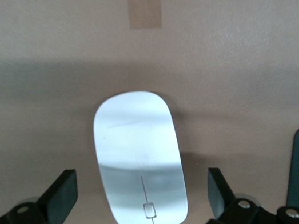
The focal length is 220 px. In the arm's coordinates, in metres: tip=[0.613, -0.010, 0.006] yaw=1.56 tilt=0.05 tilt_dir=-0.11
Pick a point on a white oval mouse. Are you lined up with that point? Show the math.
White oval mouse: at (139, 156)
Spot straight below the gripper: (143, 173)
Gap right in the picture ≈ -0.002 m
Gap up in the picture ≈ 0.014 m
Picture right, in the arm's axes = (cos(yaw), sin(yaw)) = (cos(1.56), sin(1.56)) = (0.011, 1.000)
Picture up, in the arm's axes = (-sin(yaw), cos(yaw)) = (-1.000, 0.011)
Move = gap right × picture right + gap up × picture up = -0.002 × (0.011, 1.000) + 0.014 × (-1.000, 0.011) = (-0.014, -0.002) m
New position = tip + move = (0.613, -0.010) + (-0.014, -0.002) = (0.599, -0.012) m
Distance to move = √((-0.014)² + (-0.002)²) = 0.014 m
Lined up (within 0.02 m)? 0.014 < 0.02, so yes
